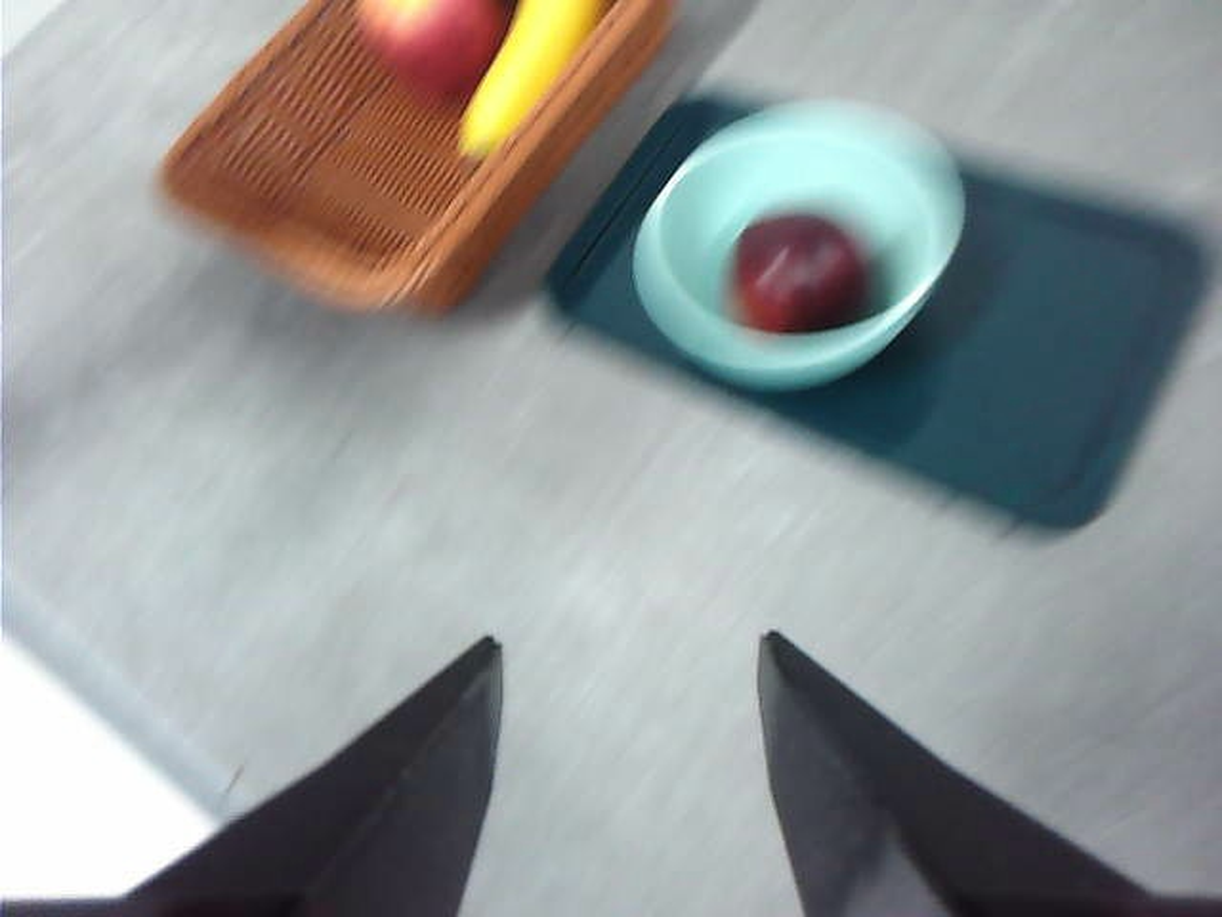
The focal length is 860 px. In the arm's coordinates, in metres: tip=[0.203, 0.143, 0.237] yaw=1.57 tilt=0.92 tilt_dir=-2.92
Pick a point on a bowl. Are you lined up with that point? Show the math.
Bowl: pixel (764, 169)
Going straight down, the gripper lands at: (796, 836)
Offset right in the image ≈ 0.016 m, ignoring height (the point only appears left of the landing spot because of the viewpoint)
Offset up in the image ≈ 0.269 m
Image right, in the arm's axes = (cos(yaw), sin(yaw)) = (cos(1.57), sin(1.57)) = (0.001, 1.000)
Image up, in the arm's axes = (-sin(yaw), cos(yaw)) = (-1.000, 0.001)
Move = offset right · image right + offset up · image up = 0.016 · (0.001, 1.000) + 0.269 · (-1.000, 0.001) = (-0.269, 0.016) m
Target = tip + move = (0.203, 0.143) + (-0.269, 0.016) = (-0.066, 0.159) m
Length of the move = √((-0.269)² + 0.016²) = 0.269 m
Lined up (within 0.02 m)? 0.269 ≥ 0.02, so no
